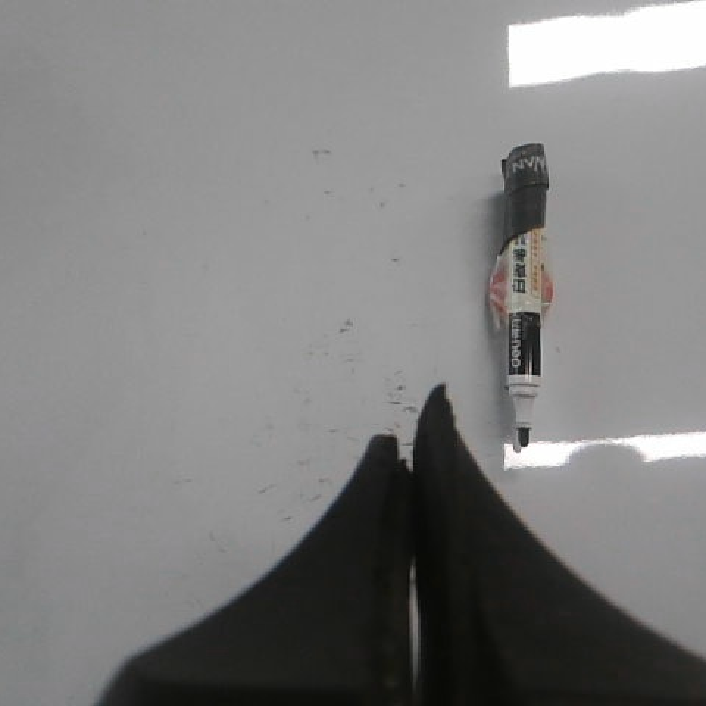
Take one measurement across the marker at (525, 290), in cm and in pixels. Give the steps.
True size ≈ 13.6 cm
Edges: (525, 146), (525, 446)
Apparent size = 446 - 146 = 300 px
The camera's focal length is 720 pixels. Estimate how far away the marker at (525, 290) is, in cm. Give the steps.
Depth = focal length * true size / apparent size = 720 * 13.6 / 300 = 32.6 cm
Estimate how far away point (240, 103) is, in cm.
37.9
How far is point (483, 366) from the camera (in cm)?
33.8
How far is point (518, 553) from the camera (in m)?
0.083
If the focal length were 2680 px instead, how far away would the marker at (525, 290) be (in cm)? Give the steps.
Depth = focal length * true size / apparent size = 2680 * 13.6 / 300 = 121.5 cm
